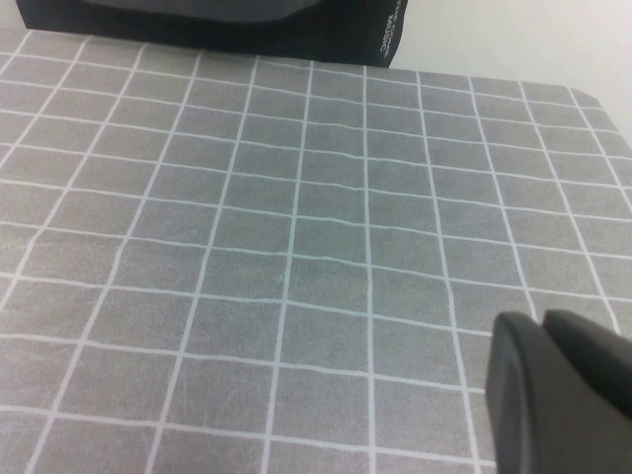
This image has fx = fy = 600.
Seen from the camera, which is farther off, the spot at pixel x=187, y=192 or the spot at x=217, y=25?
The spot at x=217, y=25.

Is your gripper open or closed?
I can't tell for sure, because only a blurry dark part is visible at the lower right edge.

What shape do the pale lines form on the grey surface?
They form a grid of roughly square cells.

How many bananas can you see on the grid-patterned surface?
None

